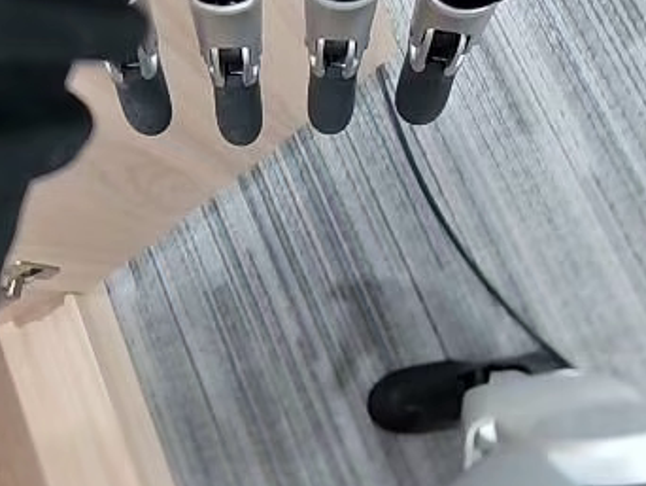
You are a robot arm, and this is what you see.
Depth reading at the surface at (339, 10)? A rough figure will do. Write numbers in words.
fourteen centimetres
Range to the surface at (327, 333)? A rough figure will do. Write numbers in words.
sixty-five centimetres
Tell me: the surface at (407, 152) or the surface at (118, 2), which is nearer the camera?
the surface at (118, 2)
